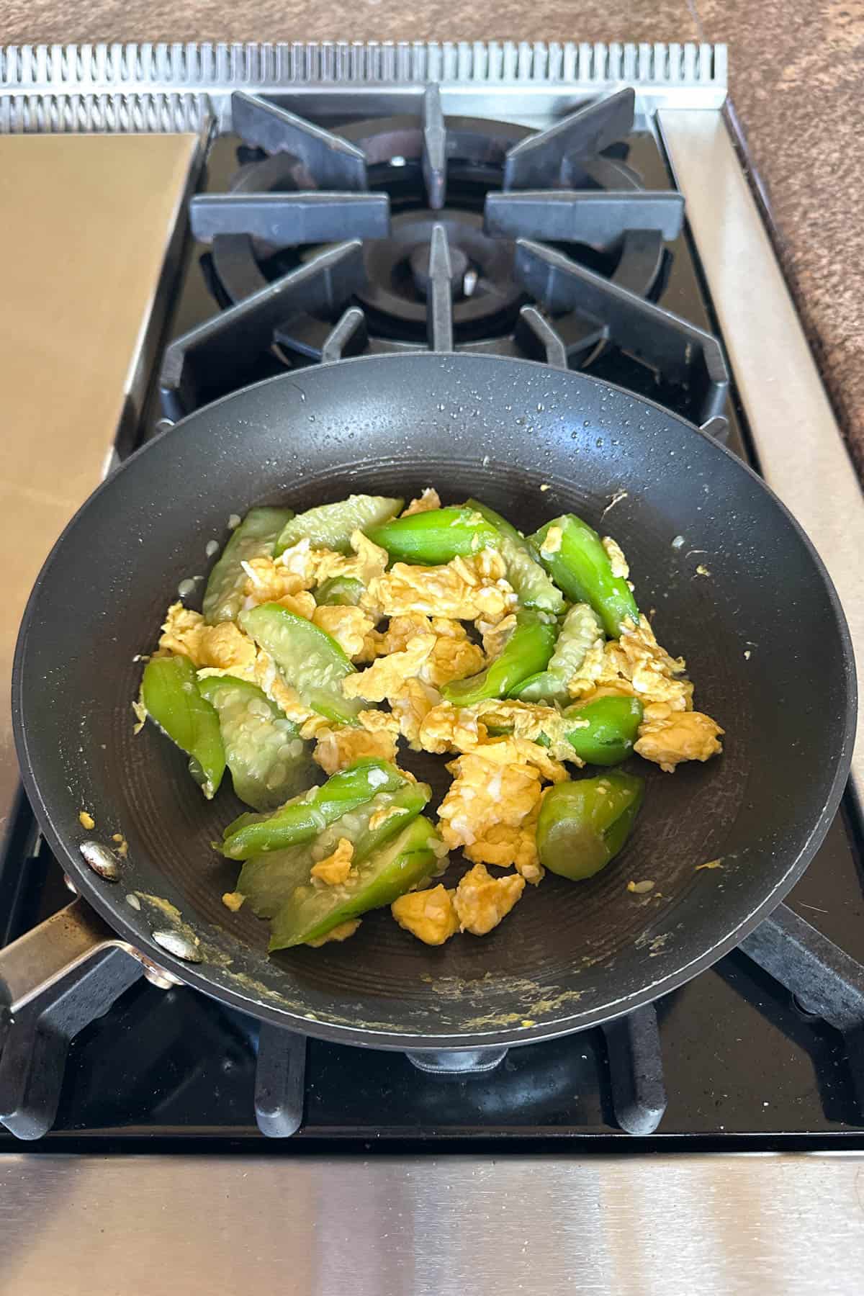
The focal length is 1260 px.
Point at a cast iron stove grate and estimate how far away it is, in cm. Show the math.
Pixel: (437, 250)
Endpoints: (192, 231), (666, 254)
Size in pixels = sqrt((666 - 192)^2 + (254 - 231)^2) = 475 px
Actual size: about 24.5 cm
Depth = focal length * actual size / size in pixels = 1260 * 24.5 / 475 = 65.0 cm
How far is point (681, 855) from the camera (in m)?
0.49
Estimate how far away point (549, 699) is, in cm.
54.6
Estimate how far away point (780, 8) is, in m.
0.84
